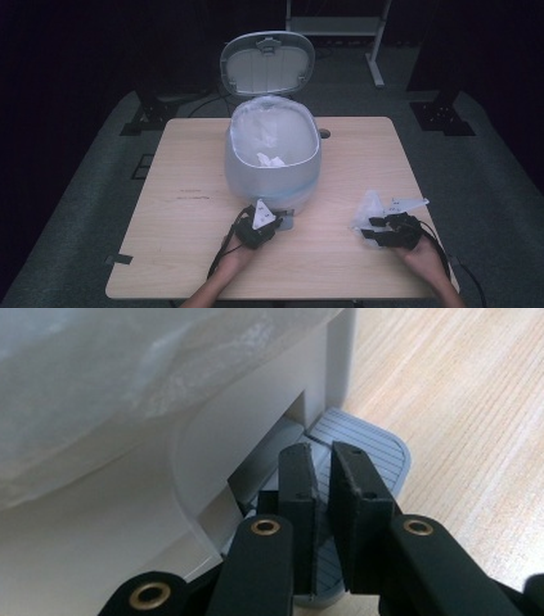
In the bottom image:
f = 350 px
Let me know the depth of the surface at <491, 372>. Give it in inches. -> 5.9 in.
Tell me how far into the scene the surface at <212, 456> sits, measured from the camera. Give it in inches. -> 2.7 in.
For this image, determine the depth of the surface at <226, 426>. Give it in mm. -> Approximately 69 mm.
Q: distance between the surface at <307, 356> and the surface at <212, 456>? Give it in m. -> Roughly 0.038 m.
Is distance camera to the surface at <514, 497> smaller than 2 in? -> No.
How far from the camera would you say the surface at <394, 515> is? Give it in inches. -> The depth is 2.7 in.
